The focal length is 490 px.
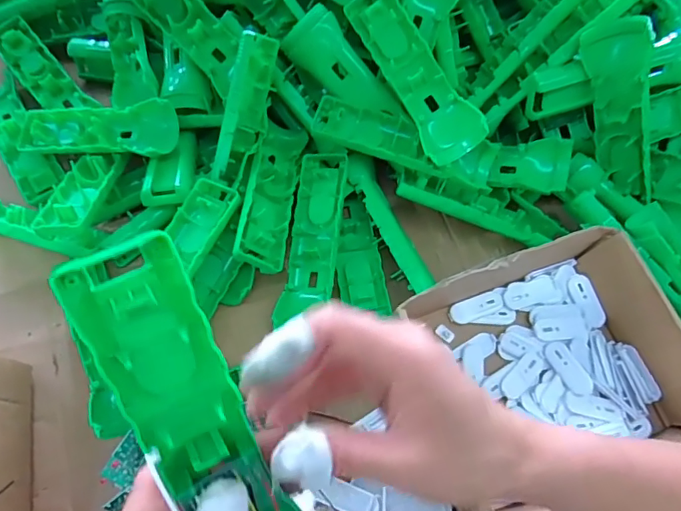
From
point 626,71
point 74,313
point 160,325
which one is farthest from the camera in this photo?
point 626,71

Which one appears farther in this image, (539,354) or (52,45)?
(52,45)

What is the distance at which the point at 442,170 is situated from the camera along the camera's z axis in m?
0.428

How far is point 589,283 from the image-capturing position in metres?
0.450

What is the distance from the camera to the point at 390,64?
42.2 cm

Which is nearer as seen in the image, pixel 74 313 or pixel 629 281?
pixel 74 313

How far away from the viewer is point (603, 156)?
0.459 metres

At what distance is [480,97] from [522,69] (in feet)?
0.138

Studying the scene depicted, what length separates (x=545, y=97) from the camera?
1.444ft

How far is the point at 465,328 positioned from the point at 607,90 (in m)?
0.230

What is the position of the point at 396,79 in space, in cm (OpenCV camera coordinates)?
(4.7, -14.6, 42.5)

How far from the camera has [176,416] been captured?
7.65 inches

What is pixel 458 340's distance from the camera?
0.434 metres

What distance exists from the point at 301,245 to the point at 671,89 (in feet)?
1.176

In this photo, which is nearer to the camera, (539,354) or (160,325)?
(160,325)

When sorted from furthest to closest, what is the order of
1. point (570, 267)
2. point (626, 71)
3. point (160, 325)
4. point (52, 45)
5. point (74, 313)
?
point (52, 45), point (570, 267), point (626, 71), point (160, 325), point (74, 313)

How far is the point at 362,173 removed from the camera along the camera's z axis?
0.455 metres

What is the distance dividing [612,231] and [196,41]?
38.6 cm

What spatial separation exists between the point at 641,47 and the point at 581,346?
0.783 ft

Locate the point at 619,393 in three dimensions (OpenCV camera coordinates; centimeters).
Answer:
(23.3, 11.6, 41.4)

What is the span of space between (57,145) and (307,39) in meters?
0.253

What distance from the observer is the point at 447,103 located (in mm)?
422

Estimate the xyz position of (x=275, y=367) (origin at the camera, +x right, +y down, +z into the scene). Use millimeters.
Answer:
(-27, 48, 205)
